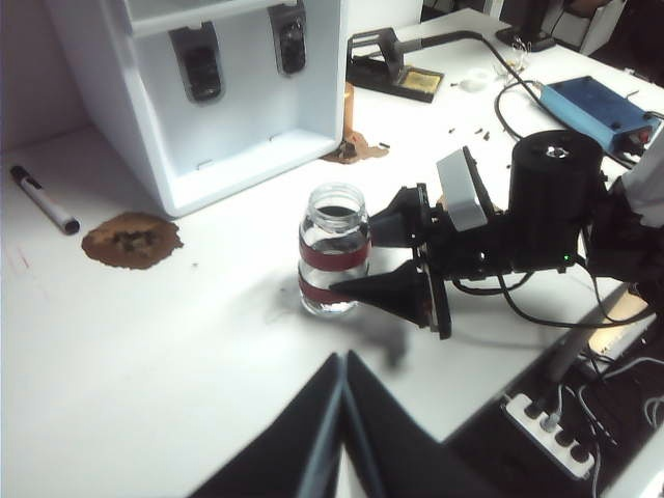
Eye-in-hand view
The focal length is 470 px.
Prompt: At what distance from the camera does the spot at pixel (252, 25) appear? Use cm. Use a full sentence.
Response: The z-distance from the camera to the spot at pixel (252, 25) is 49.3 cm.

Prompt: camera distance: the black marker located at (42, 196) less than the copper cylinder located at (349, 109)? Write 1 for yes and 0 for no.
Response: 1

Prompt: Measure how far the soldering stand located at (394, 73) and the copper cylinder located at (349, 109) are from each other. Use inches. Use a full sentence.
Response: Measured point to point, the soldering stand located at (394, 73) and the copper cylinder located at (349, 109) are 6.4 in apart.

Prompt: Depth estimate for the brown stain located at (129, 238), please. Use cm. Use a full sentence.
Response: Measured from the camera, the brown stain located at (129, 238) is 52.4 cm away.

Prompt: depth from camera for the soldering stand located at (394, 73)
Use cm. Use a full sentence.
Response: The range from the camera to the soldering stand located at (394, 73) is 76.0 cm.

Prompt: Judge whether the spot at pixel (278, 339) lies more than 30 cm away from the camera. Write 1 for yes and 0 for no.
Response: 1

